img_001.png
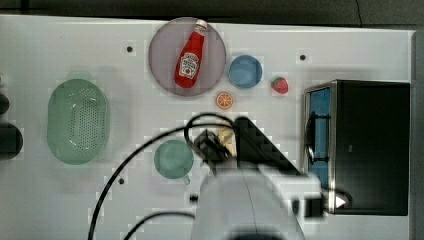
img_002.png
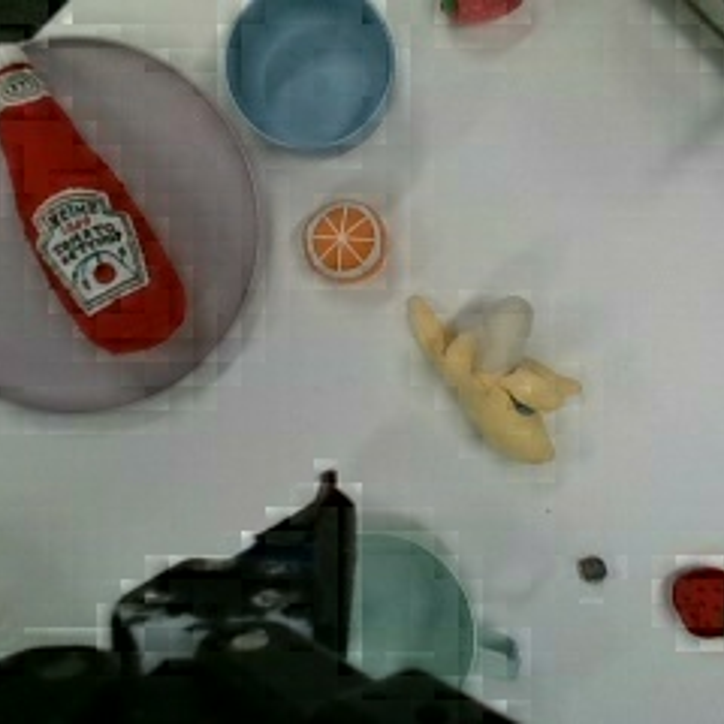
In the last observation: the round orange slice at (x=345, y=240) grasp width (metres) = 0.050
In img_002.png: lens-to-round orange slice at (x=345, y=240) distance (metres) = 0.597
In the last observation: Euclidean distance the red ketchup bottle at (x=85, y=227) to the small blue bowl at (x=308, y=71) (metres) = 0.179
